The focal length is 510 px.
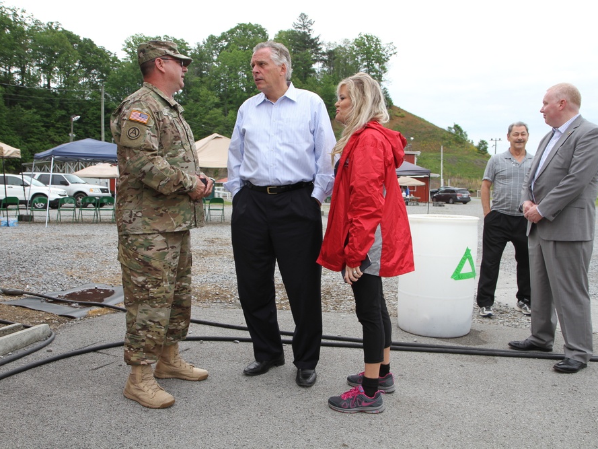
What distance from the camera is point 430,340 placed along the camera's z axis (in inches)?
167

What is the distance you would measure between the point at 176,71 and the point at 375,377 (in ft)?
7.10

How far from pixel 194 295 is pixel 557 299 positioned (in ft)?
12.5

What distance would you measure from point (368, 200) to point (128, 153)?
1.37 metres

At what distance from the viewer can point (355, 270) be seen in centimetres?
277

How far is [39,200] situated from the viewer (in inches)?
878

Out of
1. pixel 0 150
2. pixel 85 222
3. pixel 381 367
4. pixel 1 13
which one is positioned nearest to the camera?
pixel 381 367

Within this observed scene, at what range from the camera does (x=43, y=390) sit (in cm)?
302

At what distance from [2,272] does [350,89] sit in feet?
20.5

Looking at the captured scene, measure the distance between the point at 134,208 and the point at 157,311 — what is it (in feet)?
2.00

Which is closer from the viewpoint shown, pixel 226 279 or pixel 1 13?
pixel 226 279

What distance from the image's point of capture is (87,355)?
364 centimetres

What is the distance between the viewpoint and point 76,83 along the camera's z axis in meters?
69.6

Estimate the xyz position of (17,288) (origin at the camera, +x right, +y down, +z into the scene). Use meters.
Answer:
(-3.31, 0.75, 5.98)

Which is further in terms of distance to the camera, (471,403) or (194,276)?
(194,276)

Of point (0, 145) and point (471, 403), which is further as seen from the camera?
point (0, 145)

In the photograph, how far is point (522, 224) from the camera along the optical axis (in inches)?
202

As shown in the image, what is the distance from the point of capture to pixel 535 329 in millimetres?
4007

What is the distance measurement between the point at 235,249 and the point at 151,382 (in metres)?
0.97

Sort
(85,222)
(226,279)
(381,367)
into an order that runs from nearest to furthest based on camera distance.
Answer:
(381,367) < (226,279) < (85,222)

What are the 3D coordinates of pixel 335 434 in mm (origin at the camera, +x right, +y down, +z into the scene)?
(187, 1064, 2587)

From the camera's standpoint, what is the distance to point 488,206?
5.42 meters

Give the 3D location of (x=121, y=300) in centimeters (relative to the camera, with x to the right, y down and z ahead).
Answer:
(-189, 81, 542)
